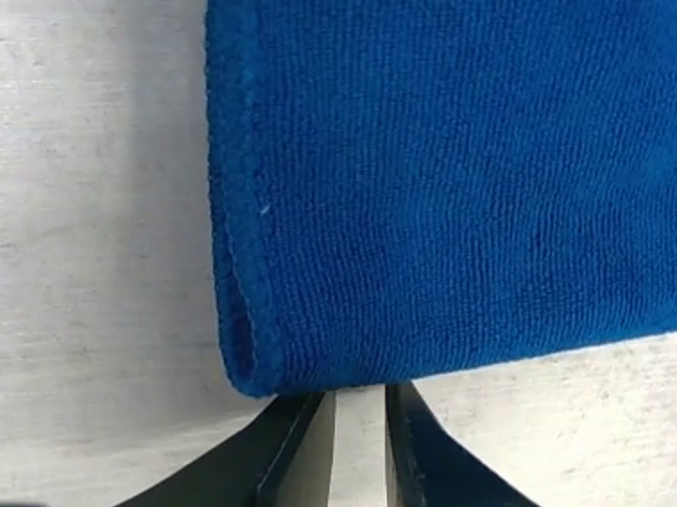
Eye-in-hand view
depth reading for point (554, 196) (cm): 13.1
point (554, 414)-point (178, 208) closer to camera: point (178, 208)
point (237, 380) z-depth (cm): 12.5
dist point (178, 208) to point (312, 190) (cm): 2.4
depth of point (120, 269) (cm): 12.5
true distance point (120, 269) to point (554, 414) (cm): 11.6
